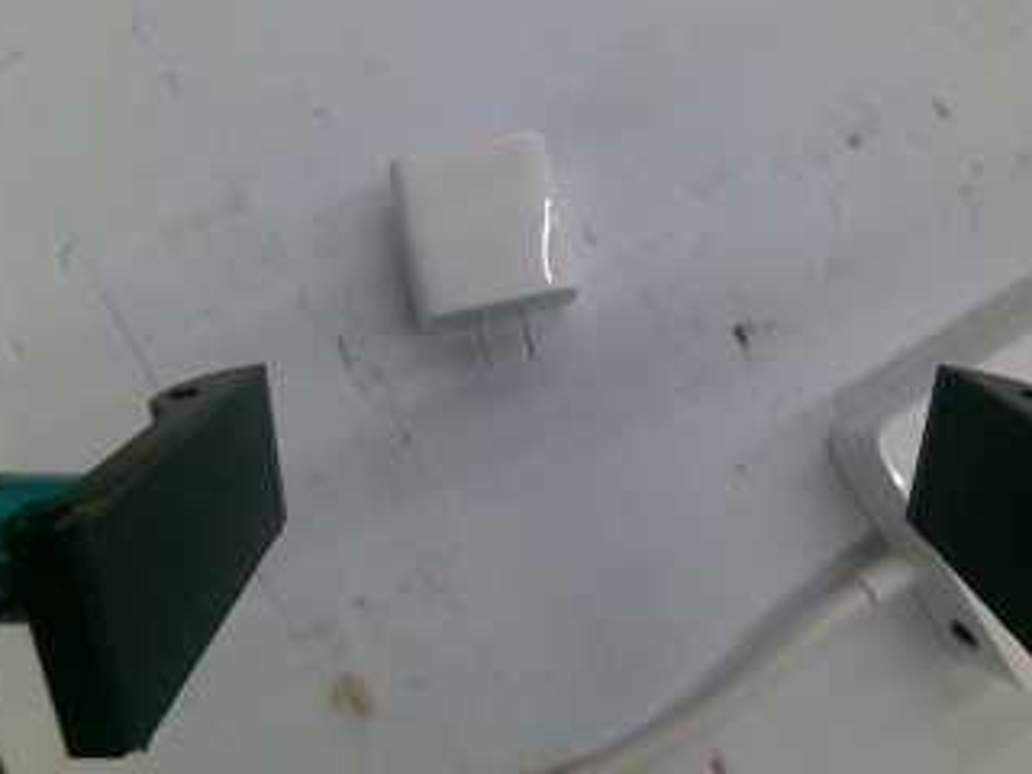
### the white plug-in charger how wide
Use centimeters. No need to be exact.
4 cm

